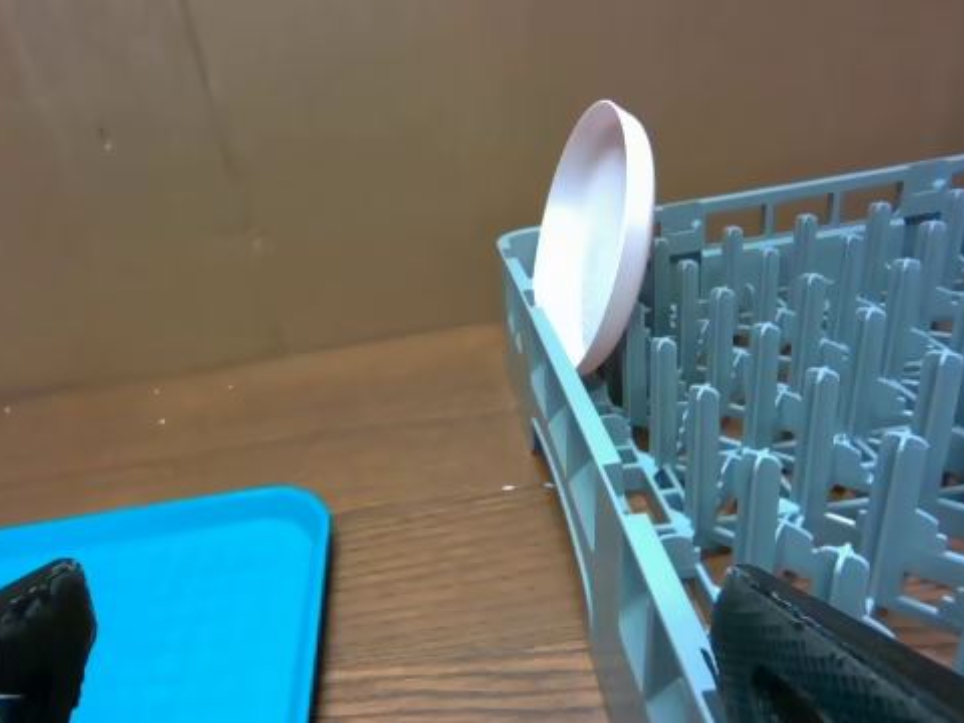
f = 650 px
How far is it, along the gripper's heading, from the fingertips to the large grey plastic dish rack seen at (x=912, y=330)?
About 12.1 in.
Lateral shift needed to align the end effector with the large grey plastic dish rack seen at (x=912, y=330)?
12.6 in to the right.
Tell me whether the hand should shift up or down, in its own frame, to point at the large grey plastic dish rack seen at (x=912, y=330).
Down.
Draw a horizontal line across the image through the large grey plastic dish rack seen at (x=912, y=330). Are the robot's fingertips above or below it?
Below.
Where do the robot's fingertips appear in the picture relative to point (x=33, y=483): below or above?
Below.
